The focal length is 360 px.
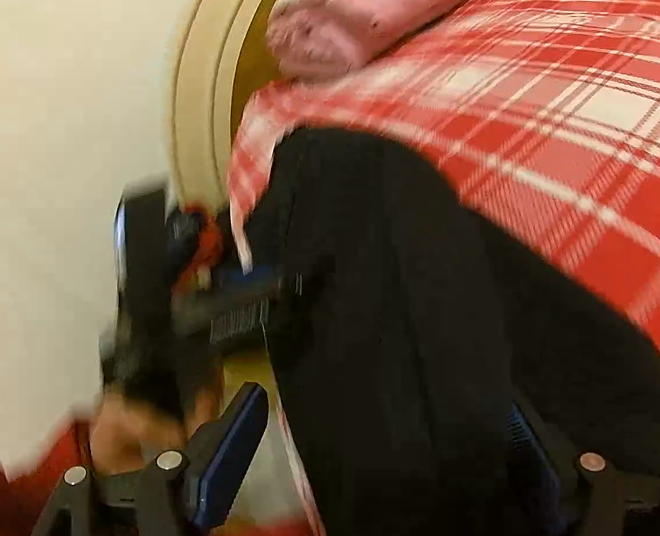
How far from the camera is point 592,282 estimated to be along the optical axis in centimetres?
11.8

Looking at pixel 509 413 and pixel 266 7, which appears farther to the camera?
pixel 266 7

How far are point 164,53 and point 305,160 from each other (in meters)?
0.840

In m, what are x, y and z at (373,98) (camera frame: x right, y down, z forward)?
(0.048, -0.210, 0.406)

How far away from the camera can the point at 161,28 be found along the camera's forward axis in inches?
29.33

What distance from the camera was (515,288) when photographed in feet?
0.463

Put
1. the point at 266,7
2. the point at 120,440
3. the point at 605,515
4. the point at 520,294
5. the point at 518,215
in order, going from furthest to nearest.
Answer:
the point at 266,7
the point at 120,440
the point at 518,215
the point at 520,294
the point at 605,515

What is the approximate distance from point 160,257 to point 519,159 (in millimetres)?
217

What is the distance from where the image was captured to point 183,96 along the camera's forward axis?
861 mm

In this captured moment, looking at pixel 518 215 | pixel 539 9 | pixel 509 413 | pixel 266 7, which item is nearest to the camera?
pixel 509 413

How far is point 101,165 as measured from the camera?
0.850m

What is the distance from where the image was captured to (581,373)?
0.103m

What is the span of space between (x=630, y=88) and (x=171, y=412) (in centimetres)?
37.3

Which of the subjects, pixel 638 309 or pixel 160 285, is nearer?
pixel 638 309

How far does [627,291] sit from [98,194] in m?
1.140

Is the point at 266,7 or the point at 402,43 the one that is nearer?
the point at 402,43

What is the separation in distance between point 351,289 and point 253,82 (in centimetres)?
92.7

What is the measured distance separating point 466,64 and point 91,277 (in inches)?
44.64

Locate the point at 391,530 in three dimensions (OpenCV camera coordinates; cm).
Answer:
(2.1, 10.1, 10.9)

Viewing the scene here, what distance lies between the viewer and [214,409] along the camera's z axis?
0.222m

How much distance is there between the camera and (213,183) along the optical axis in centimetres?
101.0

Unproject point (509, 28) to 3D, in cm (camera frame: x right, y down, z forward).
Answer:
(20.3, -29.7, 32.1)

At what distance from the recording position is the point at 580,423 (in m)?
0.093
